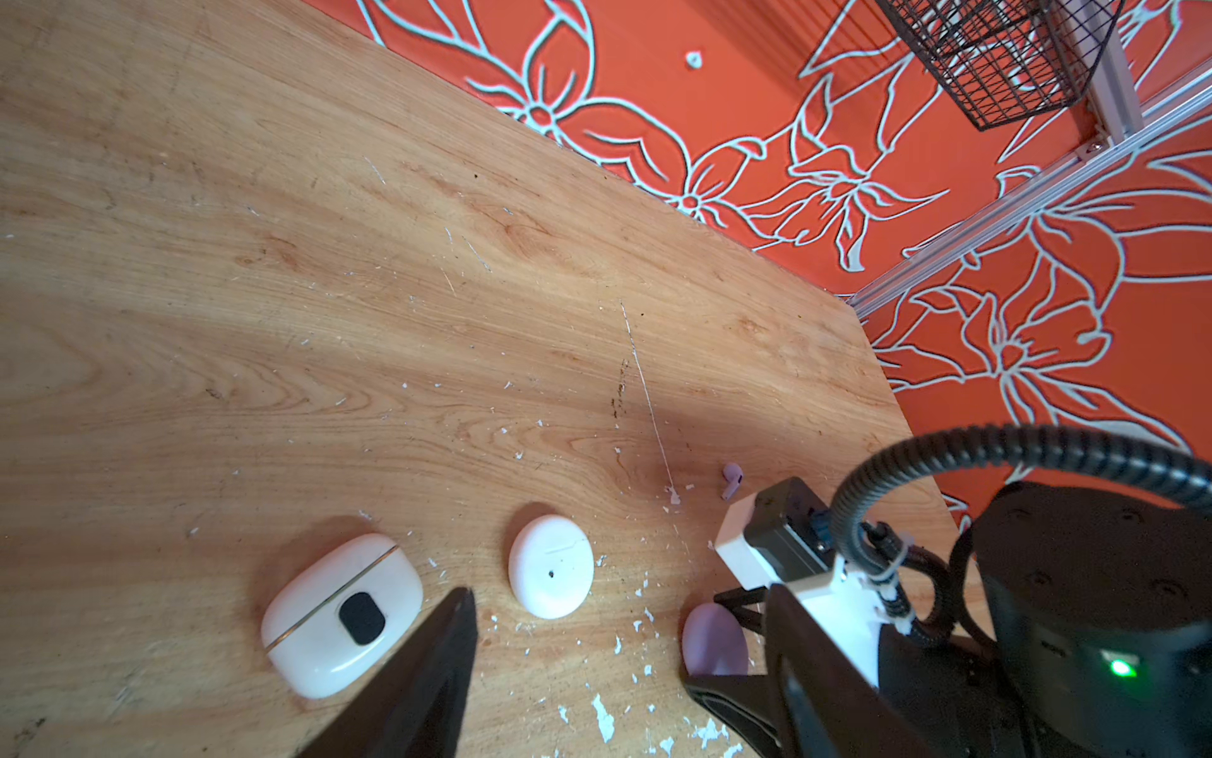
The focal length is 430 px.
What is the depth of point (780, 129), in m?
0.533
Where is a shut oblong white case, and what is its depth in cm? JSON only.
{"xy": [343, 614], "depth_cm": 17.0}
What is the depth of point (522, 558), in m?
0.226
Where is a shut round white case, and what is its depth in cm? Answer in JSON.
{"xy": [550, 565], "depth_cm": 23.0}
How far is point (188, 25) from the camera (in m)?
0.278
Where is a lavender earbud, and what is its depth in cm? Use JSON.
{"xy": [733, 479], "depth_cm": 37.0}
